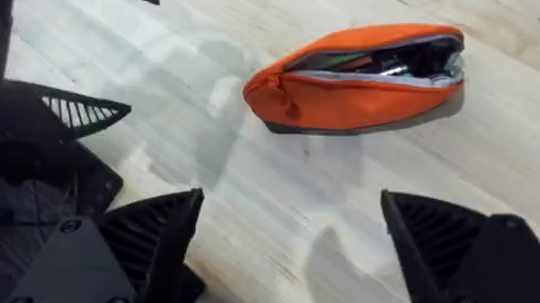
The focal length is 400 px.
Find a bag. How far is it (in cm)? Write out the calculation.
Location: (355, 79)
Edge pixels: (348, 29), (361, 129)
Size in the image = sqrt((361 - 348)^2 + (129 - 29)^2) = 101 px
True size: about 10.4 cm
Depth = focal length * true size / size in the image = 400 * 10.4 / 101 = 41.2 cm
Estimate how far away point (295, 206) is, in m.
0.470
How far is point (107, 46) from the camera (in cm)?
56.7
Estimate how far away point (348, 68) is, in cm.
41.4
